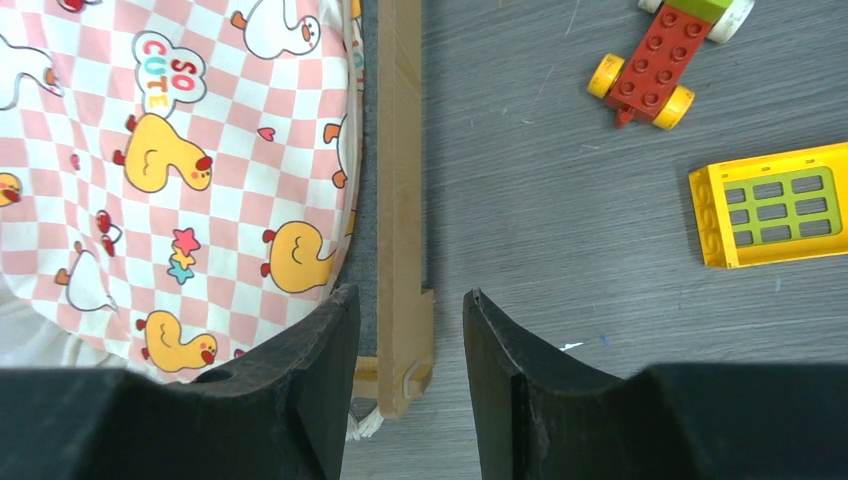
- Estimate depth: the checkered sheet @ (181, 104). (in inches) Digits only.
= 8.8
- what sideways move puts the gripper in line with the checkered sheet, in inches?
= left 4.7
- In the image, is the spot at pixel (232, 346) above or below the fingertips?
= below
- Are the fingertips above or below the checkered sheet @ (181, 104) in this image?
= below
